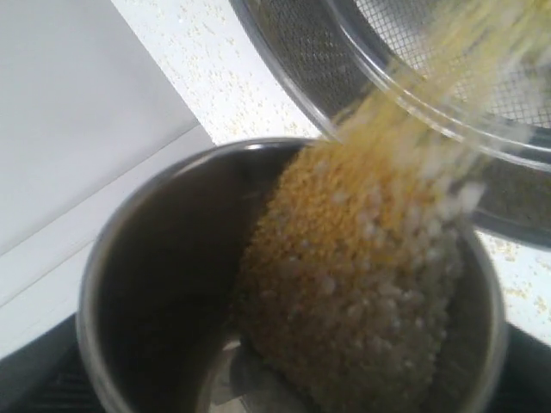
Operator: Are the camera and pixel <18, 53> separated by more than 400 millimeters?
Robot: yes
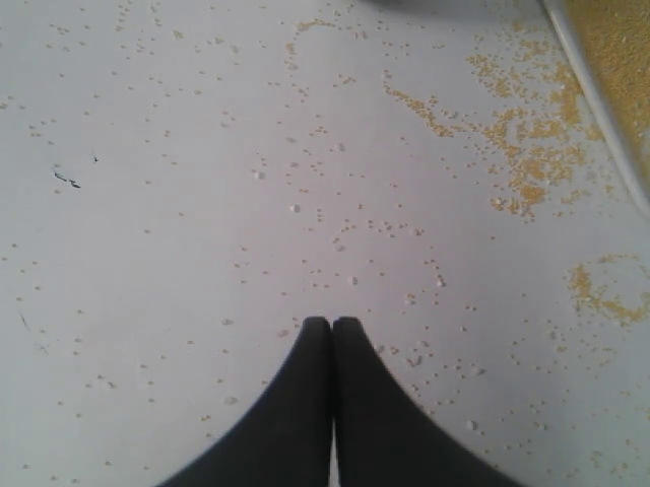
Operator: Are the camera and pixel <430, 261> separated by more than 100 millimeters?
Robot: yes
